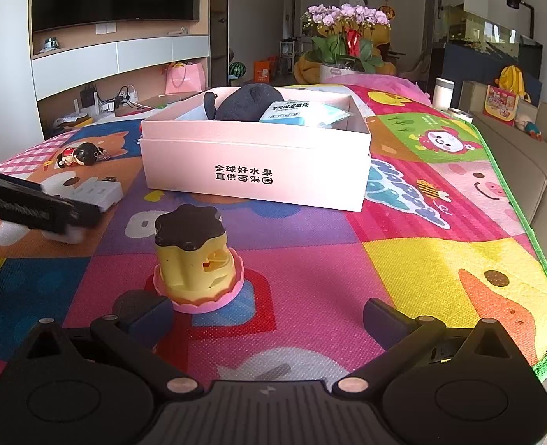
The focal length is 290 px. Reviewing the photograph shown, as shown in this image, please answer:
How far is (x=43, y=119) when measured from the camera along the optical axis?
1.104 m

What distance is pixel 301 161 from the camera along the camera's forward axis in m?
0.224

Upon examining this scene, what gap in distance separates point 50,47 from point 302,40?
519.7cm

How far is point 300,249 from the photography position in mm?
202

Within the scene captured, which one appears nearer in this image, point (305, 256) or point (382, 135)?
point (305, 256)

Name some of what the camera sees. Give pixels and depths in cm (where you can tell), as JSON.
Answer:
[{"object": "dark plush", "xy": [252, 101], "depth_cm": 33.2}, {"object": "blue packet", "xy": [299, 113], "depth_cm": 26.7}, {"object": "flower pot", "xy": [345, 46], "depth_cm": 114.0}, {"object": "pink box", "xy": [255, 166], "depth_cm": 23.4}, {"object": "yellow pudding toy", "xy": [195, 256], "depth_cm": 12.2}, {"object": "sofa", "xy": [543, 187]}]

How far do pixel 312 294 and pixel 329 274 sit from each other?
0.81 inches

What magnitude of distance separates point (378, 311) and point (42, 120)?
5.528 ft

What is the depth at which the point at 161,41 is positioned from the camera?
156.3cm

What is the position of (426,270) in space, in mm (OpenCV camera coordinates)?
(109, 33, 186)

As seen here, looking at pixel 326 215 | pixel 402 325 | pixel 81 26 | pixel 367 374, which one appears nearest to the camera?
pixel 367 374

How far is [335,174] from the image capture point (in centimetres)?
22.5

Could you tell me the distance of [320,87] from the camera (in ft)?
2.218

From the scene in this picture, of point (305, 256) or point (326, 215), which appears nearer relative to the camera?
point (305, 256)

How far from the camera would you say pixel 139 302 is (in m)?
0.155

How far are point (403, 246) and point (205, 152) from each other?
0.176 meters

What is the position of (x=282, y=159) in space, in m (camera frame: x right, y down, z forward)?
(0.007, -0.049, 0.226)

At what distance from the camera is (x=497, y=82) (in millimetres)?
1525
